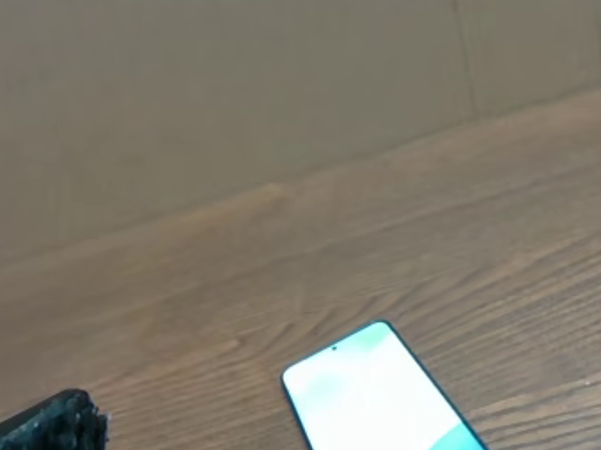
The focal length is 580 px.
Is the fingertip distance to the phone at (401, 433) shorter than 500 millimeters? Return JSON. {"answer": true}
